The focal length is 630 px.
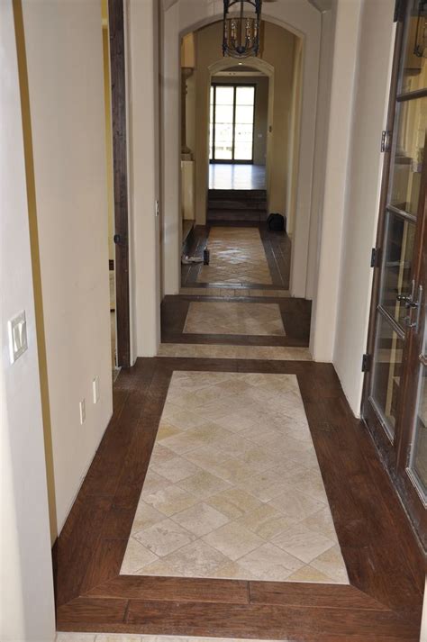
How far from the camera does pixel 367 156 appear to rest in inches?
156

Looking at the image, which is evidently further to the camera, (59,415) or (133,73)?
(133,73)

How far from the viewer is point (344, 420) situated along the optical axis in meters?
4.03

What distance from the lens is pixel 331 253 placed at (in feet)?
15.7

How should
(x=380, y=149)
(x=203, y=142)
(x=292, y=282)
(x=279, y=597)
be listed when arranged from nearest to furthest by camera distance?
(x=279, y=597) → (x=380, y=149) → (x=292, y=282) → (x=203, y=142)

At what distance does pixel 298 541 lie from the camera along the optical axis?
9.20ft

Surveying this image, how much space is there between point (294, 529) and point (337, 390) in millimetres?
1759

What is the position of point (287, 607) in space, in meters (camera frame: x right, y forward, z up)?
(0.29, 2.42, -1.10)

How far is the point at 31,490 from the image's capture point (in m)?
1.91

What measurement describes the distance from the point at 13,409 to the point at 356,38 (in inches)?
148

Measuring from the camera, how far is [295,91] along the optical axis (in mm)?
10367

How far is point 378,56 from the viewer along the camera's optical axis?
3730mm

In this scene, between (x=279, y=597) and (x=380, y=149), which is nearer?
(x=279, y=597)

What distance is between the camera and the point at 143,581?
2.53 metres

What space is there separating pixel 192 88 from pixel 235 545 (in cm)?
943

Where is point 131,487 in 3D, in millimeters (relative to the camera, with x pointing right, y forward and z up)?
(-424, 3225, -857)

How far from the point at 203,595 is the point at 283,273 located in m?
5.96

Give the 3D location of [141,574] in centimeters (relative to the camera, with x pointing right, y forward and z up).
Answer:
(-29, 257, -104)

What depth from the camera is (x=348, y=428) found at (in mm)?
3932

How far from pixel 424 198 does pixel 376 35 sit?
1520mm

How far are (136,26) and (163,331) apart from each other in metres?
2.53

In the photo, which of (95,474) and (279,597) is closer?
(279,597)

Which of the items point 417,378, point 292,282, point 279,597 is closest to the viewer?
point 279,597
